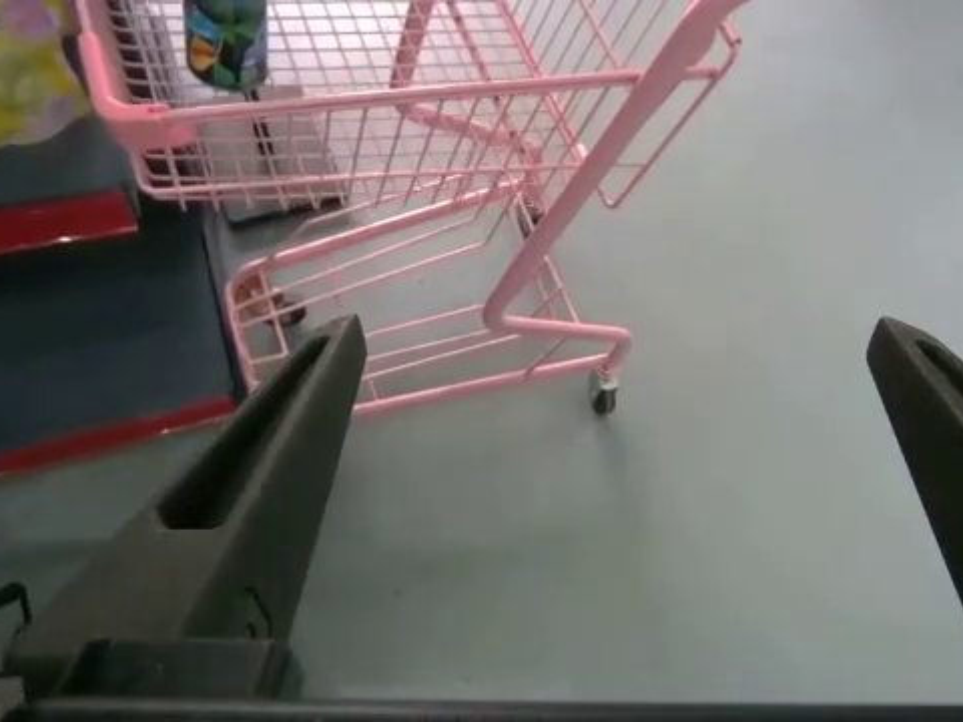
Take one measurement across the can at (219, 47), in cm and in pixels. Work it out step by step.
True span ≈ 6.1 cm
Edge pixels: (187, 47), (265, 47)
Span in pixels = 265 - 187 = 78 px
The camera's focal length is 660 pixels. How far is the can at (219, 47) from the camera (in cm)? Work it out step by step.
Distance from the camera = focal length · true span / span in pixels = 660 · 6.1 / 78 = 51.6 cm
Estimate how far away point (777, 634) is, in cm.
113.1
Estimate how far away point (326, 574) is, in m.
0.988
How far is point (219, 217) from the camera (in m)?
1.183
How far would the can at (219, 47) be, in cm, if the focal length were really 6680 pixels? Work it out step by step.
Distance from the camera = focal length · true span / span in pixels = 6680 · 6.1 / 78 = 522.4 cm
